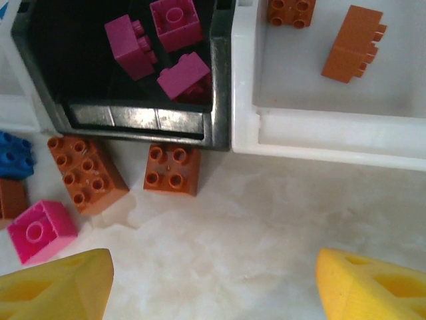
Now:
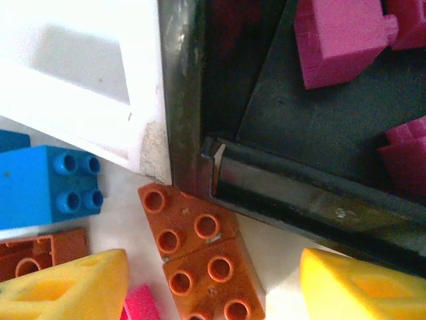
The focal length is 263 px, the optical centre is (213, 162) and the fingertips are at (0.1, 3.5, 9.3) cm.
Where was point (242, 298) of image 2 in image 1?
[99, 177]
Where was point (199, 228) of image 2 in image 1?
[76, 149]
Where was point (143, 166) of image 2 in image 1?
[41, 125]
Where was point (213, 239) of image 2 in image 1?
[84, 152]
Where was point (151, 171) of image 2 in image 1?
[45, 126]
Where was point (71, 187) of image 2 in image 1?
[9, 150]
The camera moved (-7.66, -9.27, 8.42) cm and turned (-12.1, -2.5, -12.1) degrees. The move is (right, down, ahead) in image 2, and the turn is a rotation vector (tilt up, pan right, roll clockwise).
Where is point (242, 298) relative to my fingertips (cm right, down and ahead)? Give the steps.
Same point in image 1: (99, 177)
Lens distortion: small
Without the rotation = (99, 177) rotated by (12.1, 2.5, 12.1) degrees = (116, 98)
Parallax in y = 98 - 298 = -200 px
Pixels from centre = 98 - 162 = -64 px
Depth = (focal length · move down - pixels from centre · move ahead) / parallax = (263 · (-9.27) - (-64) · 8.42) / (-200) = (-2438.01 - (-538.88)) / (-200) = -1899.13 / (-200) = 9.5 cm
Right of the camera = (x - centre x) · depth / focal length = (242 - 213) · 9.5 / 263 = 1.0 cm
Down from the camera = (y - centre y) · depth / focal length = (298 - 162) · 9.5 / 263 = 4.9 cm
From the fingertips = (right, down, depth) - fingertips = (1.0, 4.9, 9.5) - (0.1, 3.5, 9.3) = (0.9, 1.4, 0.2) cm
Would the fingertips close on that exact spot? maybe
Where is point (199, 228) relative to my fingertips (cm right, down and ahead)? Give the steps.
Same point in image 1: (76, 149)
Lens distortion: small
Without the rotation = (76, 149) rotated by (12.1, 2.5, 12.1) degrees = (96, 65)
Parallax in y = 65 - 228 = -163 px
Pixels from centre = 65 - 162 = -97 px
Depth = (focal length · move down - pixels from centre · move ahead) / parallax = (263 · (-9.27) - (-97) · 8.42) / (-163) = (-2438.01 - (-816.74)) / (-163) = -1621.27 / (-163) = 9.9 cm
Right of the camera = (x - centre x) · depth / focal length = (199 - 213) · 9.9 / 263 = -0.5 cm
Down from the camera = (y - centre y) · depth / focal length = (228 - 162) · 9.9 / 263 = 2.5 cm
From the fingertips = (right, down, depth) - fingertips = (-0.5, 2.5, 9.9) - (0.1, 3.5, 9.3) = (-0.6, -1.0, 0.6) cm
Would the fingertips close on that exact spot? maybe
